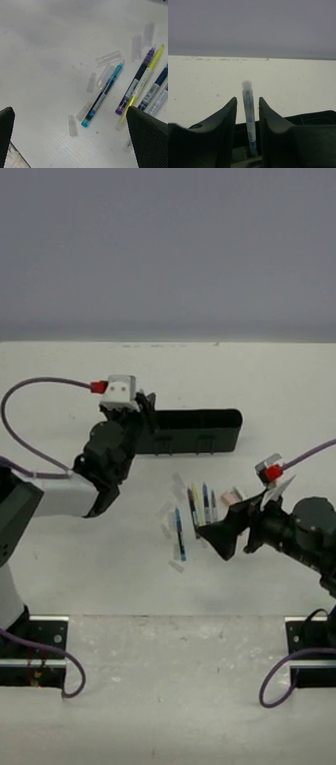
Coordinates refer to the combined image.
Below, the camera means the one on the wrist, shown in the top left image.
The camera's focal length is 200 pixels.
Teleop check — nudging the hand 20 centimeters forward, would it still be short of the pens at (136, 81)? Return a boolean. False
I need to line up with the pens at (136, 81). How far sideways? Right by 9.6 centimeters
